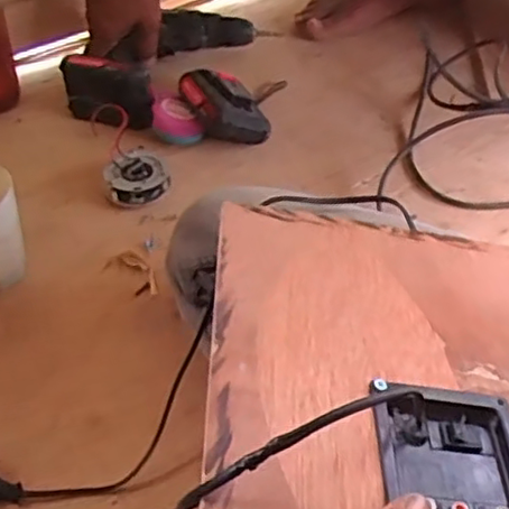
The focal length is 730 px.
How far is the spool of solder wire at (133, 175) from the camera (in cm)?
77.5
